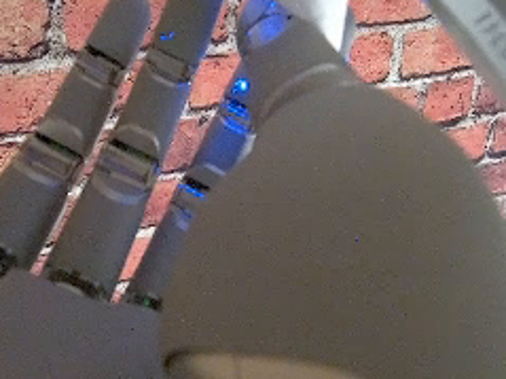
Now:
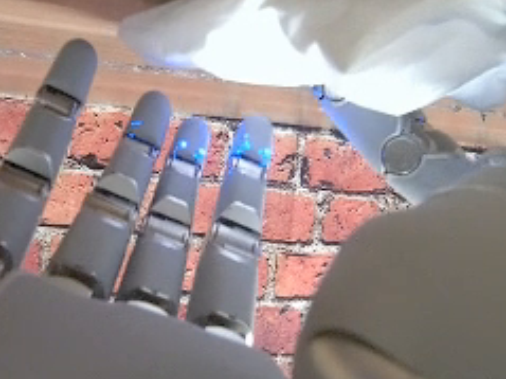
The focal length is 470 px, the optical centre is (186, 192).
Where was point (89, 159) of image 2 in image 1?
out of view
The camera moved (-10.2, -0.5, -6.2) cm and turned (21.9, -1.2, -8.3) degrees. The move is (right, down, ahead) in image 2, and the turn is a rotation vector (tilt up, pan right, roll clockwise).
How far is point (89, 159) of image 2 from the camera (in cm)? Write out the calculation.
Match in image 1: out of view, so can't triangulate
Depth by eye ≈ 53.9 cm
